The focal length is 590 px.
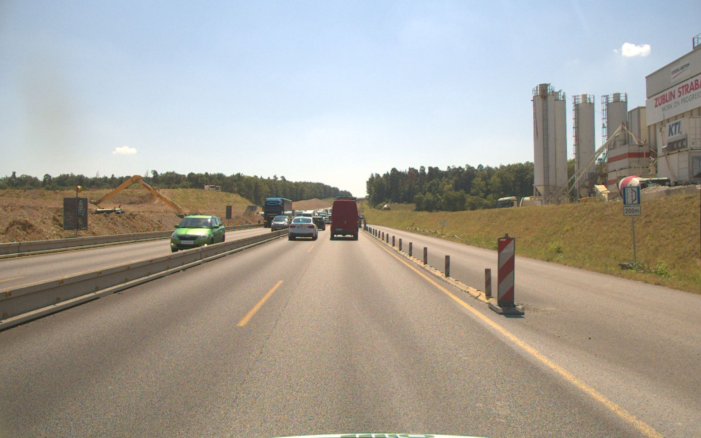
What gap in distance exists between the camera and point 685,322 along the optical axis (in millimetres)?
9065

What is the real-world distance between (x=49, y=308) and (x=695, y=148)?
57921mm

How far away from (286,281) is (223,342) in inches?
272

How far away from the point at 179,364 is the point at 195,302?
4608mm

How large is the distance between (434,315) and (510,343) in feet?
6.93

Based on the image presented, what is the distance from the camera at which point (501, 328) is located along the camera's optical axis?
8.35 meters

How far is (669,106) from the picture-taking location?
214 feet

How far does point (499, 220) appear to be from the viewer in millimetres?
49469

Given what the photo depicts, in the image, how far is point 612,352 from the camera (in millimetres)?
6940

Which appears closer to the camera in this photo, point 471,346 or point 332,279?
point 471,346

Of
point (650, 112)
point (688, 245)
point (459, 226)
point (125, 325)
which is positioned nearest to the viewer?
point (125, 325)

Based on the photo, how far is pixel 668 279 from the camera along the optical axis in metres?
15.6

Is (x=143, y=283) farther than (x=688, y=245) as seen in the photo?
No

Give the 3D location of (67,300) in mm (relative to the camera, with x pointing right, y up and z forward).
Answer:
(-4717, -1326, 9623)

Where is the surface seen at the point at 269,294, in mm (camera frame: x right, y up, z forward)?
(-1728, -1500, 11695)

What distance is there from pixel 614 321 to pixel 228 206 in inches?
2507

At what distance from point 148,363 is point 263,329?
2158 mm

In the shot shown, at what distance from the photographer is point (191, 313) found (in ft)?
30.7

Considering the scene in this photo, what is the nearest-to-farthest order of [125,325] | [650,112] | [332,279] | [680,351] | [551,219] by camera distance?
[680,351] < [125,325] < [332,279] < [551,219] < [650,112]

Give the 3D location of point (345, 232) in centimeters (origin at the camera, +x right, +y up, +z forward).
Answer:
(-74, -111, 3992)

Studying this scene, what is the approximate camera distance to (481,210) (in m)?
60.7

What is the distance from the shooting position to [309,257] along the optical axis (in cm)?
2266

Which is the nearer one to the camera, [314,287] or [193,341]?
[193,341]
